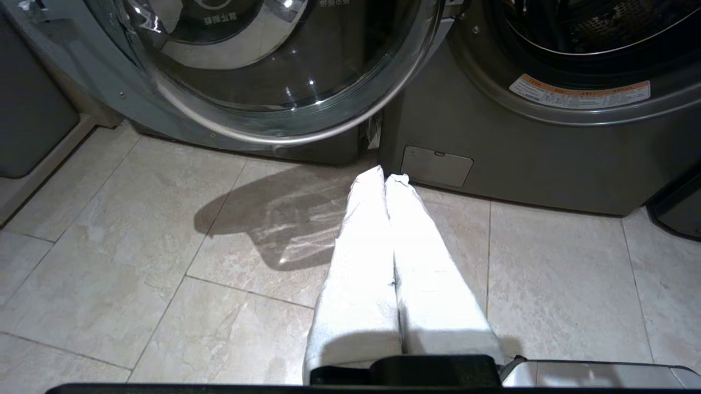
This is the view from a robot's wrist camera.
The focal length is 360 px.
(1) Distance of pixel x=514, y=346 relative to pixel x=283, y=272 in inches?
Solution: 20.8
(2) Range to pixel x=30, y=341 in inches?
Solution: 29.3
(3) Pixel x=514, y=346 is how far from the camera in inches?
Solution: 29.4
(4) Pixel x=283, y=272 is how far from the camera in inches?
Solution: 32.9
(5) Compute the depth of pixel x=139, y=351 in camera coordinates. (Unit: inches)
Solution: 28.9
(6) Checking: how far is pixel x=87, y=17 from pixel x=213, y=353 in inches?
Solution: 24.5
